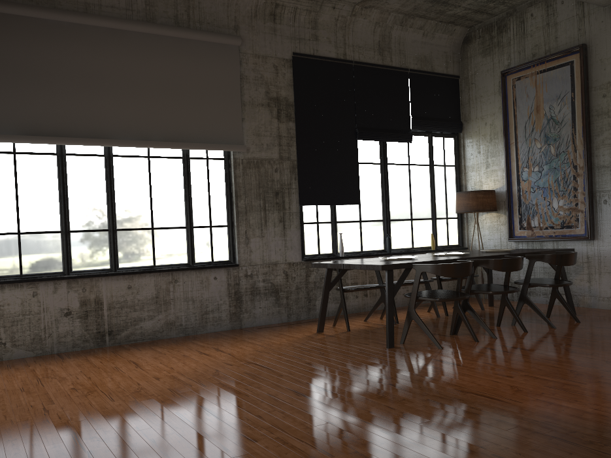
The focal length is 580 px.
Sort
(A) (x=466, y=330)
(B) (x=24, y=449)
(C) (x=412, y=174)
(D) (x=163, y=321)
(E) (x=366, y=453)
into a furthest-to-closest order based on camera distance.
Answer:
(C) (x=412, y=174) → (D) (x=163, y=321) → (A) (x=466, y=330) → (B) (x=24, y=449) → (E) (x=366, y=453)

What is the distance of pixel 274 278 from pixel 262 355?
2581mm

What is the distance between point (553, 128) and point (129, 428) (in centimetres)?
830

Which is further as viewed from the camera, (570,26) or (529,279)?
(570,26)

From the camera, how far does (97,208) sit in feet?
26.4

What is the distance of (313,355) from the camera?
21.8ft

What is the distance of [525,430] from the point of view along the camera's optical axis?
3.86 m

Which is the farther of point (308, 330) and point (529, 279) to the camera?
point (308, 330)

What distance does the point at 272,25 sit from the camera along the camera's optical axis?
943cm

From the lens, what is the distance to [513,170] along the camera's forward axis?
1042 centimetres

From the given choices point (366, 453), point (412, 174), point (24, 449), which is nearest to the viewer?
point (366, 453)

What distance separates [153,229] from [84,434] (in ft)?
14.6

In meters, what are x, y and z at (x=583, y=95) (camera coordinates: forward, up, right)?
(9.13, 2.11, 4.40)

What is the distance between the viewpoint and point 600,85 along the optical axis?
355 inches

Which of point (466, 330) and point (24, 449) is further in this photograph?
point (466, 330)

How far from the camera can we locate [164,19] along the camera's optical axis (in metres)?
8.52

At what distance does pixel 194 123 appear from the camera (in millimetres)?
8652

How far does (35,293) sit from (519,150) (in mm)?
8122

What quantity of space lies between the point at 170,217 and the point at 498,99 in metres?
6.39

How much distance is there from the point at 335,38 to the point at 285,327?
4979 mm

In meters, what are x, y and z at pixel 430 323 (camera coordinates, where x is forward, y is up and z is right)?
(8.55, -1.40, 1.87)

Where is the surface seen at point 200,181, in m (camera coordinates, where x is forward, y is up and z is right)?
(8.82, 0.71, -1.58)

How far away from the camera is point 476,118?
1122 cm
